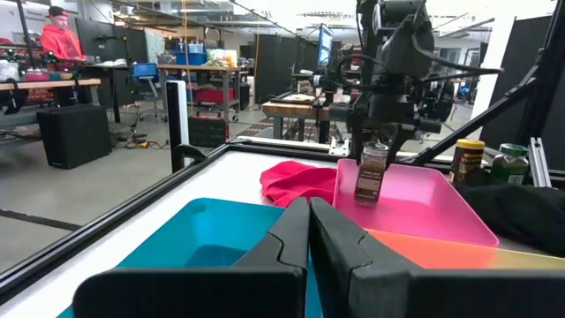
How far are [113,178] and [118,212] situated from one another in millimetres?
2654

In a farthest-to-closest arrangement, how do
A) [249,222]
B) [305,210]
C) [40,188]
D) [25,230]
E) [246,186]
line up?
1. [40,188]
2. [25,230]
3. [246,186]
4. [249,222]
5. [305,210]

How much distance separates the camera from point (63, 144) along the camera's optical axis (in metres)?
2.787

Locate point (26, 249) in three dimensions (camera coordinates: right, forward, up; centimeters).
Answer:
(-154.4, 169.4, -52.7)

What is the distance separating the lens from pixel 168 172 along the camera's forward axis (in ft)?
9.568

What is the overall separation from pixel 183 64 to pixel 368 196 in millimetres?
3983

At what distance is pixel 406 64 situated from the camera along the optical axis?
1.258 feet

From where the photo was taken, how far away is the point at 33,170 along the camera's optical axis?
110.23 inches

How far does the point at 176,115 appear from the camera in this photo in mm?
1066

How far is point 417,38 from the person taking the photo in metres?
0.375

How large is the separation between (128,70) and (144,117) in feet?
3.350

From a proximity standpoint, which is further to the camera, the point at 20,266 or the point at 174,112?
the point at 174,112

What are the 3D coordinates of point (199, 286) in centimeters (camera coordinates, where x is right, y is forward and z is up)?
(-1.0, 3.4, -1.5)

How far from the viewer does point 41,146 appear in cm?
351.7

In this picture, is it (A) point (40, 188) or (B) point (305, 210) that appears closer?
(B) point (305, 210)

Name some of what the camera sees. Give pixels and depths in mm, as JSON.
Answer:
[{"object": "green-lidded spice jar", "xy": [509, 166], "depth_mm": 555}]

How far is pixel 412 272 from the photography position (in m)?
0.037

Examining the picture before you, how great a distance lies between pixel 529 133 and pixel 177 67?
3966 mm
